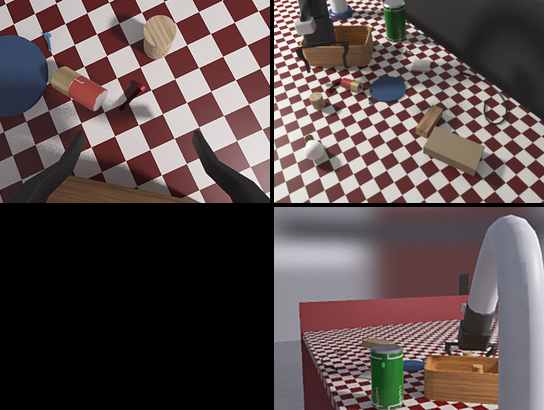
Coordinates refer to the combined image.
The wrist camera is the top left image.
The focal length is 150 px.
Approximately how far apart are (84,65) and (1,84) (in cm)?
9.8

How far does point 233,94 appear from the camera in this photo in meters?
0.153

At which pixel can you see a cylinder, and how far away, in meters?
(158, 36), 0.130 meters

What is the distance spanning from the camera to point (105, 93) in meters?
0.152

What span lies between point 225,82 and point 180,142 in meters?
0.081

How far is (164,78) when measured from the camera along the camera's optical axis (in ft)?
0.523

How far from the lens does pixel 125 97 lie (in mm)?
161

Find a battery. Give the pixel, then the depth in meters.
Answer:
[78, 88], 0.138 meters

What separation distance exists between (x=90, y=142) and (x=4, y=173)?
4.05 inches

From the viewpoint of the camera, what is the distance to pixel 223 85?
0.155 metres

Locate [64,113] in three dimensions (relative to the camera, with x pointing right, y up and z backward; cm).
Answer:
(-7.9, -1.4, -16.4)

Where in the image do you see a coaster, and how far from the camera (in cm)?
(17, 75), 16.7 cm

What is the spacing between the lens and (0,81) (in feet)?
0.550

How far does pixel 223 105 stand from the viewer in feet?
0.503

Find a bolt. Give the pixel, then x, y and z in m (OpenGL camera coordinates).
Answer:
[132,97], at (-0.002, 0.005, -0.154)

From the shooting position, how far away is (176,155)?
6.03 inches

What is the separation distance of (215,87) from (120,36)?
0.120 metres

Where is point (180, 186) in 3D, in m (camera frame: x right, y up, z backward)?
(0.047, -0.088, -0.151)
